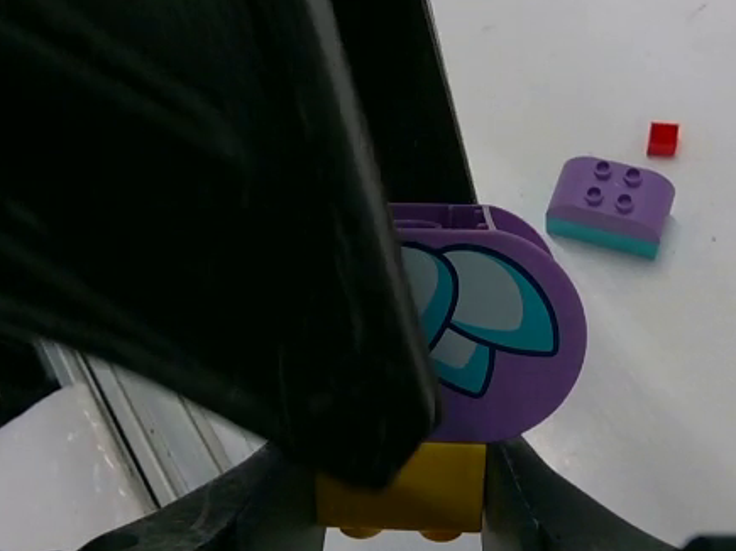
| width of the purple-and-teal brick seen at [613, 210] | 6.1 centimeters. |
| farther object (the purple-and-teal brick seen at [613, 210] | the purple brick seen at [508, 345]) | The purple-and-teal brick. |
